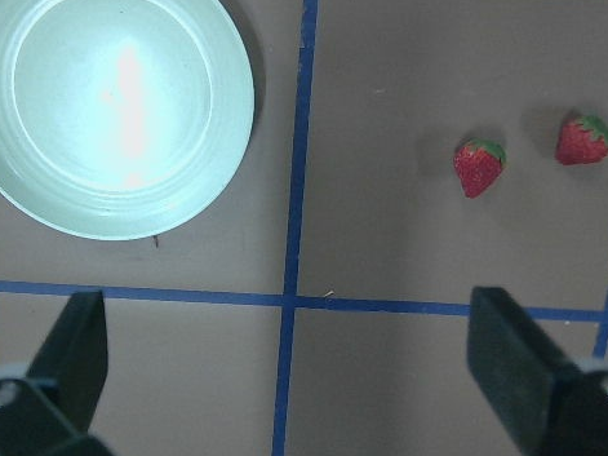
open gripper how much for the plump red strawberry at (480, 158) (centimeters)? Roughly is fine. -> about 3 centimeters
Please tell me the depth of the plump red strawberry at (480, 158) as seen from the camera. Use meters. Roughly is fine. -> about 0.39 meters
